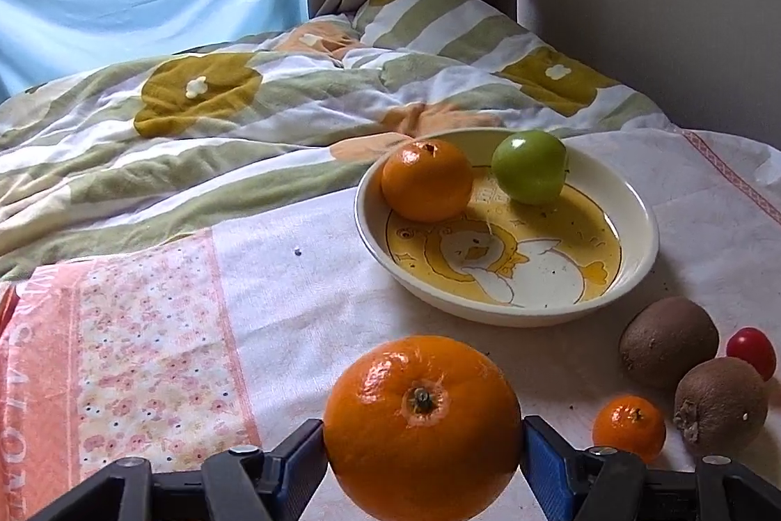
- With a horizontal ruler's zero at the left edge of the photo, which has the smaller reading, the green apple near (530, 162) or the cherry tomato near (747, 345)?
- The green apple
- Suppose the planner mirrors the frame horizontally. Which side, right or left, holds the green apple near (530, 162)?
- Left
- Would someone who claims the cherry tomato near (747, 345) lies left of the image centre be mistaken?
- Yes
